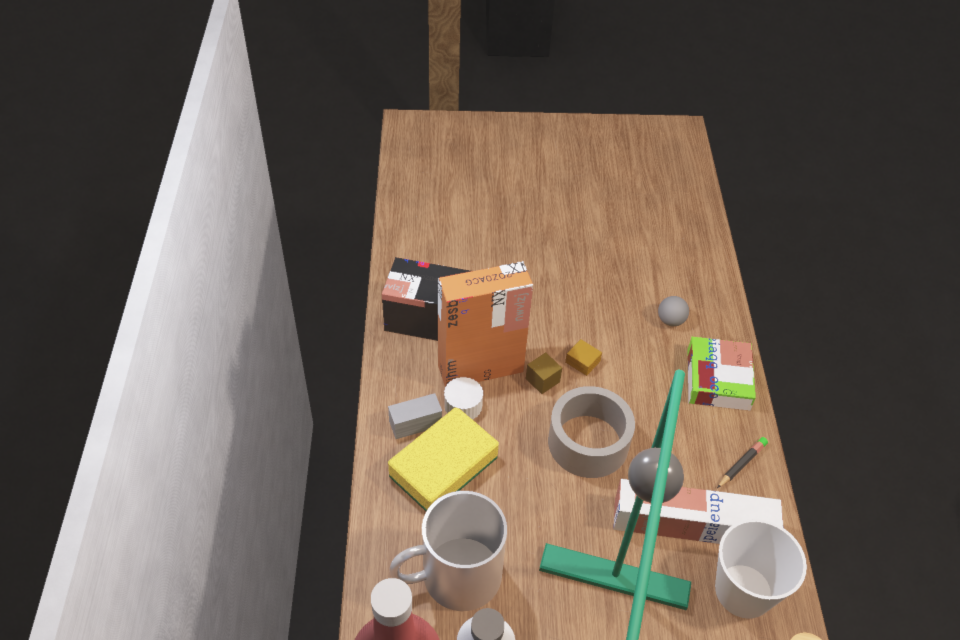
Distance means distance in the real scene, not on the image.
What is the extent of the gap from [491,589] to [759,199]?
2.034 metres

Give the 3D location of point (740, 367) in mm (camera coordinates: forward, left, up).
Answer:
(1206, -321, -59)

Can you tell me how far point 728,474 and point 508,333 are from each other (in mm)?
302

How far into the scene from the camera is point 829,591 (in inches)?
80.10

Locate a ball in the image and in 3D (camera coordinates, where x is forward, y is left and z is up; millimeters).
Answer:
(673, 311), at (1252, -247, 11)

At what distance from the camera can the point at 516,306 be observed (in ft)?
3.671

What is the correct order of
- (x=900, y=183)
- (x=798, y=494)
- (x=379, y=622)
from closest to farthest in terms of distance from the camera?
(x=379, y=622) → (x=798, y=494) → (x=900, y=183)

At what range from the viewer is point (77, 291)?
8.150ft

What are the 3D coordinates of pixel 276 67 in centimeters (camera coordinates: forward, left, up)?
(309.9, 64.4, 79.9)

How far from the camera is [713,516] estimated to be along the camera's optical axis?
105.5cm

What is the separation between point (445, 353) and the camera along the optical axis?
1.153m

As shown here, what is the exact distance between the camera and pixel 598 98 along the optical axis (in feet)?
10.016

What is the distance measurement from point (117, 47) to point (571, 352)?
2476 mm

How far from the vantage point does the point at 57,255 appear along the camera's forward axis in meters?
2.560

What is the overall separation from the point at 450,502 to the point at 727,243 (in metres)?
0.610

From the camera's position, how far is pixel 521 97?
3.043 meters

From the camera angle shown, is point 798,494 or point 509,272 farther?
point 798,494
